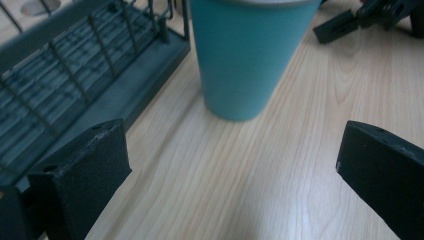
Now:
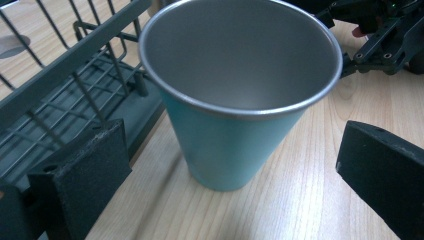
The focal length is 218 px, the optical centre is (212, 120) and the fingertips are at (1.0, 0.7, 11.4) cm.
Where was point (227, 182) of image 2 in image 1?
[240, 112]
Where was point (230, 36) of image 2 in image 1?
out of view
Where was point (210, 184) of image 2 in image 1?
[224, 113]
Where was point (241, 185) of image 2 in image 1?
[252, 115]
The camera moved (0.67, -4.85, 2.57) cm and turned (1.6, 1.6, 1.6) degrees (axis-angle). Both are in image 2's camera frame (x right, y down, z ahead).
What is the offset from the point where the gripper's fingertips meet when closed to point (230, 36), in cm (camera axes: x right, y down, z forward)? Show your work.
Same point in image 1: out of view, so can't triangulate
Depth ≈ 13.1 cm
Right of the camera = (x - centre x) × depth / focal length = (230 - 212) × 13.1 / 218 = 1.1 cm
Down from the camera = (y - centre y) × depth / focal length = (36 - 120) × 13.1 / 218 = -5.0 cm
Offset = (right, down, depth) - fingertips = (1.1, -5.0, 13.1) - (1.0, 0.7, 11.4) = (0.1, -5.7, 1.7) cm
Between the fingers? no
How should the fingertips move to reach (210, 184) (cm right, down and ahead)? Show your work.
Same point in image 1: (224, 113)
Lens distortion: small
With the camera's turn undone = (224, 113) rotated by (-1.6, -1.6, -1.6) degrees = (218, 119)
Disparity in y = 119 - 184 = -65 px
Pixels from centre = 119 - 120 = -1 px
Depth = (focal length × move down - pixels from centre × move ahead) / disparity = (218 × (-4.85) - (-1) × 2.57) / (-65) = (-1057.3 - (-2.57)) / (-65) = -1054.73 / (-65) = 16.2 cm
Right of the camera = (x - centre x) × depth / focal length = (210 - 212) × 16.2 / 218 = -0.1 cm
Down from the camera = (y - centre y) × depth / focal length = (184 - 120) × 16.2 / 218 = 4.8 cm
Offset = (right, down, depth) - fingertips = (-0.1, 4.8, 16.2) - (1.0, 0.7, 11.4) = (-1.1, 4.1, 4.8) cm
Between the fingers? no
